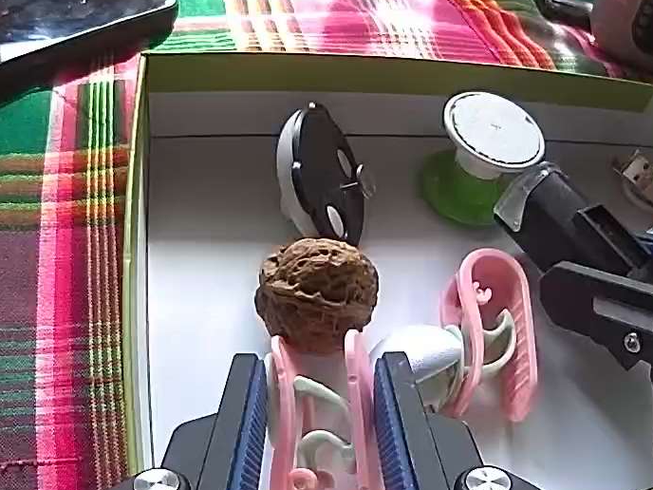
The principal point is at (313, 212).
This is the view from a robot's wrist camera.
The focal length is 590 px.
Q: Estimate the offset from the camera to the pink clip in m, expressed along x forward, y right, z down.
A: (0.121, 0.000, 0.048)
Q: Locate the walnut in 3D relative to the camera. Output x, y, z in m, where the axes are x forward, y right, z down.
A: (0.136, 0.000, 0.015)
